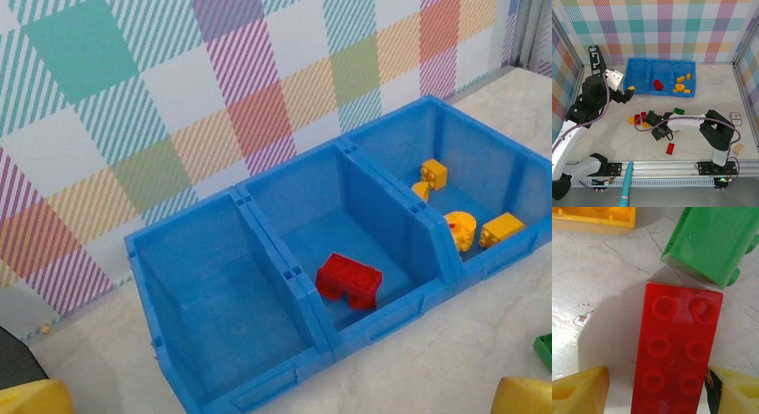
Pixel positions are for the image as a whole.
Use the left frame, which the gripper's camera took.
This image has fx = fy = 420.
In the pointing direction, the distance still to close between the jaws and the small red brick near x=349, y=279 is 34.3cm.
The arm's lateral step to align the jaws with the small red brick near x=349, y=279 is 8.1cm to the right.
